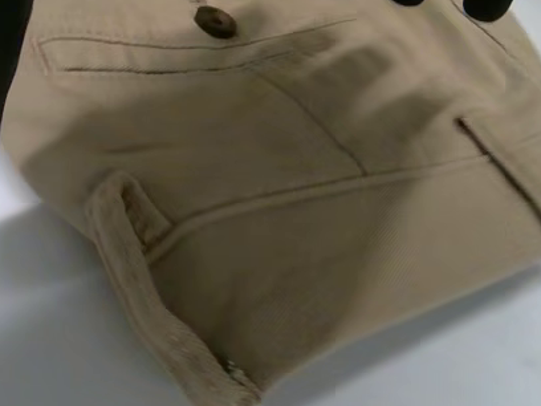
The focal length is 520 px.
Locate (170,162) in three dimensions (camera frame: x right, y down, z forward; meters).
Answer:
(-0.030, -0.012, 0.156)

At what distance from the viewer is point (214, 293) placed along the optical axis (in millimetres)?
142

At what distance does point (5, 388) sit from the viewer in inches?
4.67

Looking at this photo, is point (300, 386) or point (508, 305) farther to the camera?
point (508, 305)

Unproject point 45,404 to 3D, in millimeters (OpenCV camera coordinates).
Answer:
(-52, 46, 120)

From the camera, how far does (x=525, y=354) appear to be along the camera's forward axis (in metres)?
0.185

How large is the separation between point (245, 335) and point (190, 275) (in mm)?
22

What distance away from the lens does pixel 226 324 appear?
0.464 feet

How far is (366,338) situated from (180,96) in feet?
0.324

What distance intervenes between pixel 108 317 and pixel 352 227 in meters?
0.076

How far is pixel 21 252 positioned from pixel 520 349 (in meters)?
0.165

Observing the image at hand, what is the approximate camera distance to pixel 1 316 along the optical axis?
0.127 metres

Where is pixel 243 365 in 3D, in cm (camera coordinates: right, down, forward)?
(-0.7, 4.3, 13.9)

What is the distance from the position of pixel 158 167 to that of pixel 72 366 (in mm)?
59

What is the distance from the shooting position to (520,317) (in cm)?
19.6

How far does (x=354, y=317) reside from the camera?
5.99 inches

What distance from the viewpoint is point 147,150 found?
15.9 centimetres

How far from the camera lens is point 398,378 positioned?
0.519ft

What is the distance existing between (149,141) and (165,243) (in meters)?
0.037
